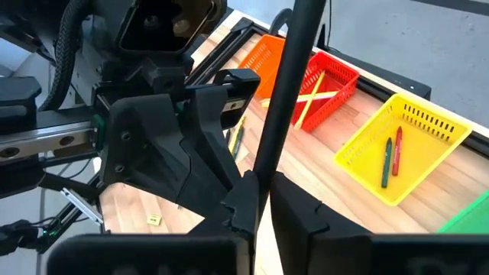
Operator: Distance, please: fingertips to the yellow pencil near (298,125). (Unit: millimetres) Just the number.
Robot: 377
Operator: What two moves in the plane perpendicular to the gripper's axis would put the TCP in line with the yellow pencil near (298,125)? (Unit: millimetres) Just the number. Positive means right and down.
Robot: [96, 87]
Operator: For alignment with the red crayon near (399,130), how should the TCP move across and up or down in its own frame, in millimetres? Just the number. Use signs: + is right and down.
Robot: [258, 78]
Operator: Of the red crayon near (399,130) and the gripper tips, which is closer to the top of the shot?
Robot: the red crayon near (399,130)
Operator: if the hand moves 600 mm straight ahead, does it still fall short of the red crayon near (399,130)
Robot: no
